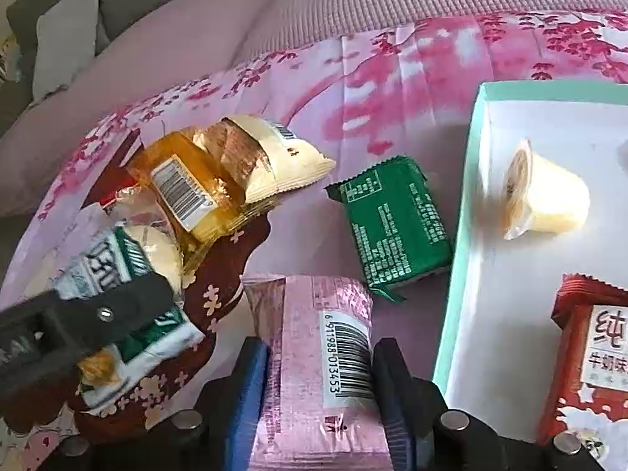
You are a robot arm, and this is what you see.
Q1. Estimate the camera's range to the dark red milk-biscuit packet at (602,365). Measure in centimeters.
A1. Approx. 10 cm

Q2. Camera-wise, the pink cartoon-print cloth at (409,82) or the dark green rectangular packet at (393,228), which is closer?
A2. The dark green rectangular packet

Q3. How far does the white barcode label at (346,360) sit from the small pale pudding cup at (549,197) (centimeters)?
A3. Approx. 11 cm

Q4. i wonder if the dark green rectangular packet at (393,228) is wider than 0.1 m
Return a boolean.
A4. False

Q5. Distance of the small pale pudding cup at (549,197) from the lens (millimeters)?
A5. Approx. 138 mm

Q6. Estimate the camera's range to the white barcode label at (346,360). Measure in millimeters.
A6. Approx. 105 mm

